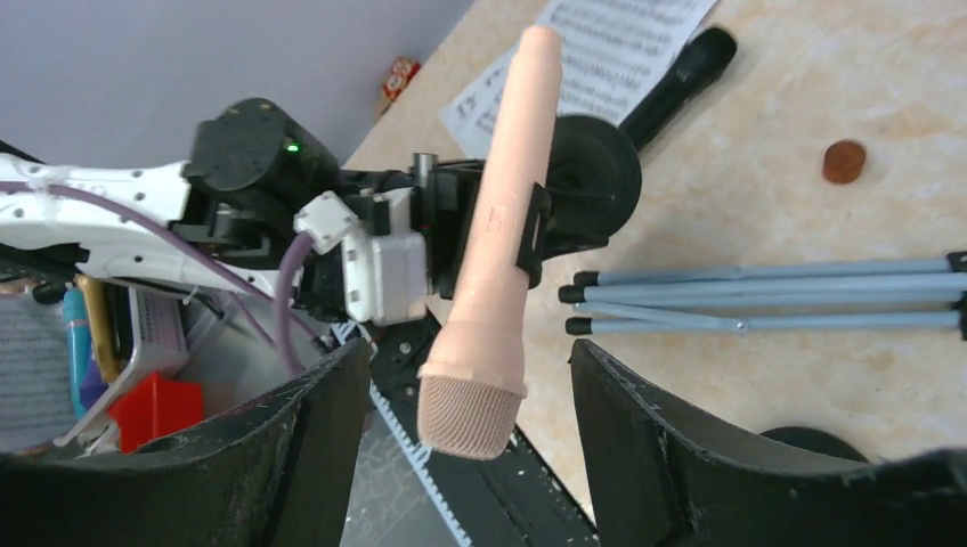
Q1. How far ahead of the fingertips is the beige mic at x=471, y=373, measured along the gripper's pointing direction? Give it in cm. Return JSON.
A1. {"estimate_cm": 2.1}

